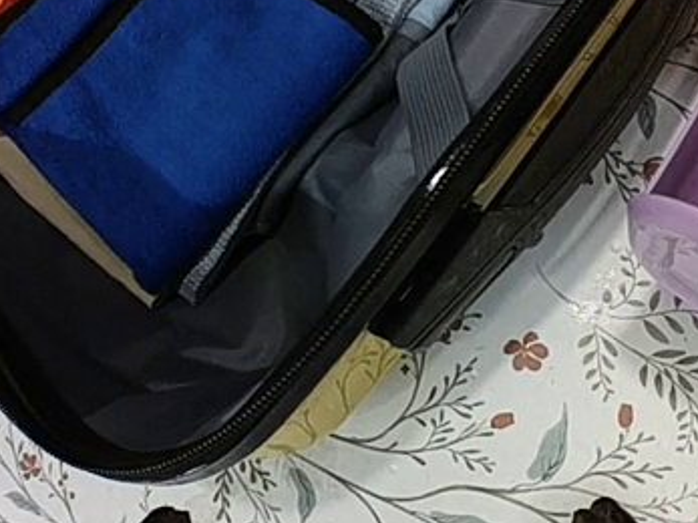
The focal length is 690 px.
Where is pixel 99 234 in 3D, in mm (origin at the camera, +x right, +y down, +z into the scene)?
(-110, -10, 289)

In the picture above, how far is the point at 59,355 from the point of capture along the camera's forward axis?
0.23m

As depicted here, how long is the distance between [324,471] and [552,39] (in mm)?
202

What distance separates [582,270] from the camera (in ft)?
0.88

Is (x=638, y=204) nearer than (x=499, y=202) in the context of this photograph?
Yes

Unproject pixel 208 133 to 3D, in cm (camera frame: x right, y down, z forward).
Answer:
(-5.9, -5.2, 27.7)

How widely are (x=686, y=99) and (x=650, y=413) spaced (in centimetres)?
13.5

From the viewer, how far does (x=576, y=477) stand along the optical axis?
0.25 metres

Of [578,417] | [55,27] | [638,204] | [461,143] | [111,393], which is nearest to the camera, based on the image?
[638,204]

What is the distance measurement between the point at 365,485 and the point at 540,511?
7.3cm

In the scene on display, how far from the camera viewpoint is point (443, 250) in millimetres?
186

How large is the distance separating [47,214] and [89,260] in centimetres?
3.3

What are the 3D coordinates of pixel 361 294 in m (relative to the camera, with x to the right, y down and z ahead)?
(0.003, 0.008, 0.165)

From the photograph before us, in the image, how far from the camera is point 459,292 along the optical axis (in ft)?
0.63

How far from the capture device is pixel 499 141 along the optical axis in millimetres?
173

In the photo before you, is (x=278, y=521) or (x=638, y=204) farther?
(x=278, y=521)

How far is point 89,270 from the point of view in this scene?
29.0 centimetres

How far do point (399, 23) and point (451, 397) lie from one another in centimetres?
15.9

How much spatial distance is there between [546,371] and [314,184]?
121 millimetres

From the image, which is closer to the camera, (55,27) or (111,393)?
(111,393)

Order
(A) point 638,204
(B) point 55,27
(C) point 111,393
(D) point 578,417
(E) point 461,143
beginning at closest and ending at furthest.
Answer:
(A) point 638,204
(E) point 461,143
(C) point 111,393
(D) point 578,417
(B) point 55,27

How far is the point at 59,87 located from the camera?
0.29 metres

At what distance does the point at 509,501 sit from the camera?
259mm
